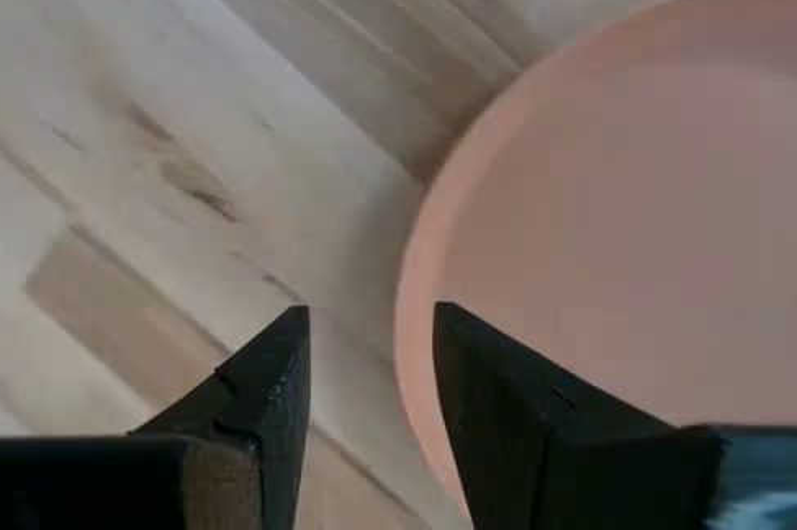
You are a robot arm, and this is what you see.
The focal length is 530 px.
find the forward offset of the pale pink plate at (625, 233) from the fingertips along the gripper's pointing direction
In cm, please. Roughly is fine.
around 6 centimetres

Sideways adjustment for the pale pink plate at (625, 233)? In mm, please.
right 82 millimetres

